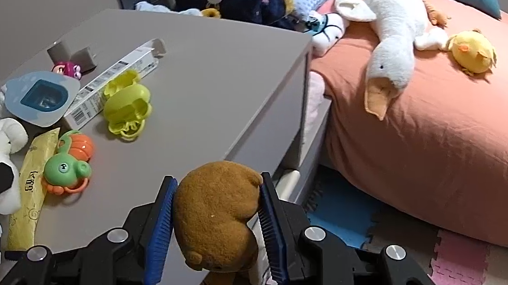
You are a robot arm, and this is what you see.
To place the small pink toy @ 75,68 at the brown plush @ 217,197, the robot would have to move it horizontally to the right in the image.
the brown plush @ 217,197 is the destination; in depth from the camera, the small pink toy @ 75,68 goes closer
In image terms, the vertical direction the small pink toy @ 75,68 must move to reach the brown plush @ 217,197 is down.
